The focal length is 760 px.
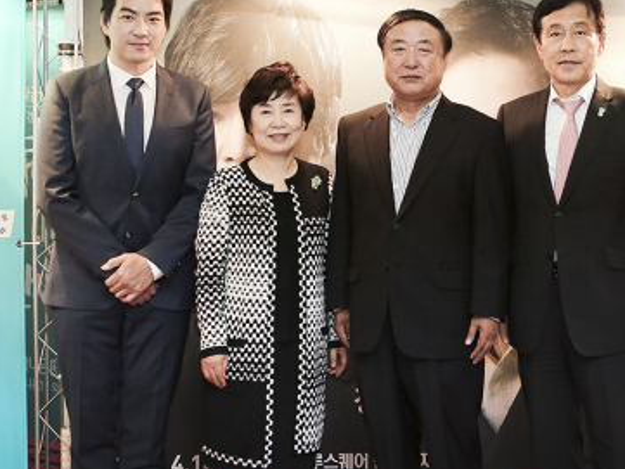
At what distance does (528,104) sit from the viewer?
112 inches

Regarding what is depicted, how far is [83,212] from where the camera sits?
2.86 m

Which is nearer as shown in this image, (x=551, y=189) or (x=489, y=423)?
(x=551, y=189)

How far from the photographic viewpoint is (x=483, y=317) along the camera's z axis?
2.59 meters

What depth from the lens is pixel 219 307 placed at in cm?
270

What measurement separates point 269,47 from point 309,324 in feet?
4.76

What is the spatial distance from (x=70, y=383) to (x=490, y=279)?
1.59 m

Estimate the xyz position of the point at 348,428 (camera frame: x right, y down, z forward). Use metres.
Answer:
(0.17, 0.89, 3.48)

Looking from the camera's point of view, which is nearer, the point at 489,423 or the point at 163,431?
the point at 163,431

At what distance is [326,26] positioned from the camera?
3516mm

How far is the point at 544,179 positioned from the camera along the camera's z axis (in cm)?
268

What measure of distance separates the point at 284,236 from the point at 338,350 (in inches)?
18.8

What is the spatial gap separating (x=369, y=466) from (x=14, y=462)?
155 cm

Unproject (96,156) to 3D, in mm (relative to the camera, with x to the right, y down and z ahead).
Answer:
(-804, -290, 2902)

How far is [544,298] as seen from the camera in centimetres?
263

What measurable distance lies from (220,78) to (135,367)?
1.39 meters

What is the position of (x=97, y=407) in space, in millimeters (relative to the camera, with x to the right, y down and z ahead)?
(-799, 647, 2896)

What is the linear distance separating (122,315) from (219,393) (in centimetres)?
51

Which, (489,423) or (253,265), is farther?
(489,423)

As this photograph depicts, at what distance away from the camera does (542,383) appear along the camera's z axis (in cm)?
271

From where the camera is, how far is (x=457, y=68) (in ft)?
11.4
